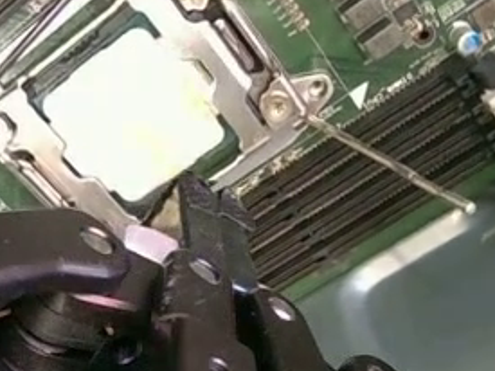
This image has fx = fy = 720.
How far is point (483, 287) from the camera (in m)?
0.21
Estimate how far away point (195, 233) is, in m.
0.14
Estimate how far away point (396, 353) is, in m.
0.21
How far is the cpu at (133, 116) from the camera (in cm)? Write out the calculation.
Actual size: about 4.6 cm
Endpoints: (72, 161), (198, 71)
Apparent size = sqrt((198 - 72)^2 + (161 - 71)^2) = 155 px
Distance = focal length * actual size / apparent size = 720 * 4.6 / 155 = 21.4 cm
